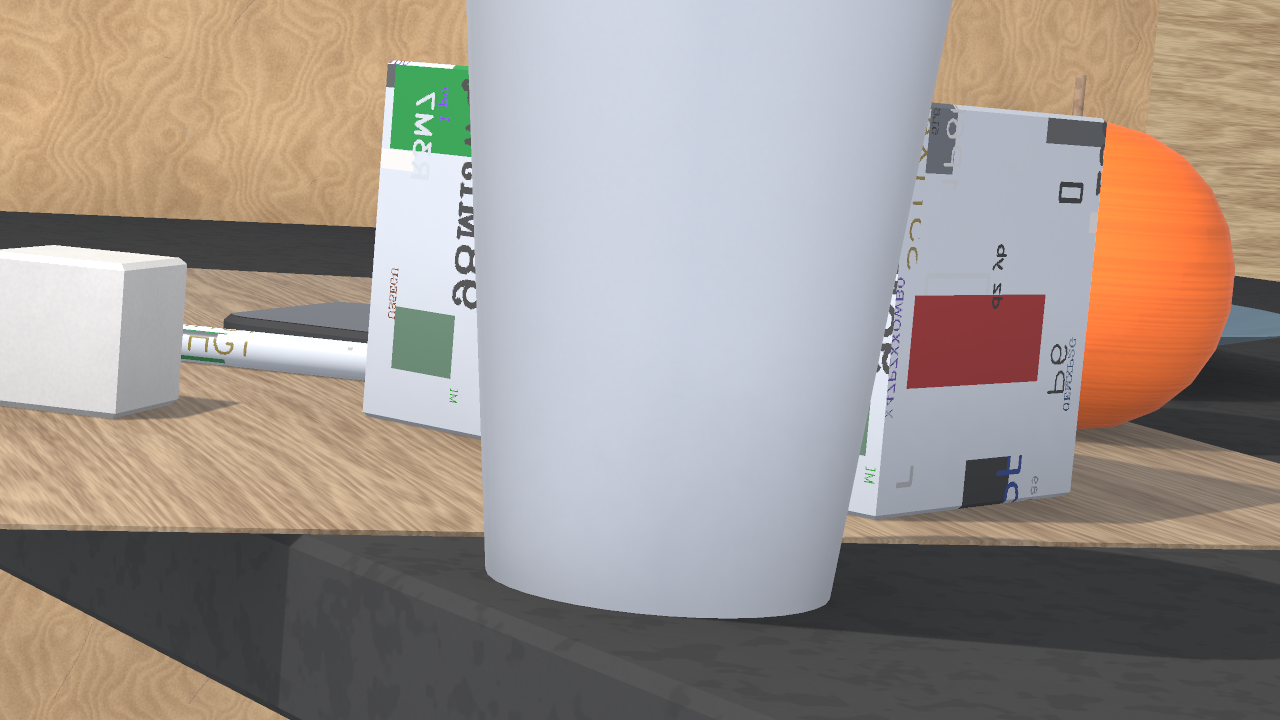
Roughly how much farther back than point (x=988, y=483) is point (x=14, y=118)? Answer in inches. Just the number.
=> 24.4
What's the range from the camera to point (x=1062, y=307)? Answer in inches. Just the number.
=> 19.3
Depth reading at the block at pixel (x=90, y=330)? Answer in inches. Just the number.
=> 19.6
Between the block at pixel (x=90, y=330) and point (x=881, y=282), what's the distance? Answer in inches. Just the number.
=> 7.6
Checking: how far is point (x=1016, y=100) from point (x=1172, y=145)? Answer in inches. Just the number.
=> 94.5
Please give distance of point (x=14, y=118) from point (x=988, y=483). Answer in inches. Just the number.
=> 28.0
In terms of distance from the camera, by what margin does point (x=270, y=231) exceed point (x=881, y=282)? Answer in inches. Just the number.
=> 29.4
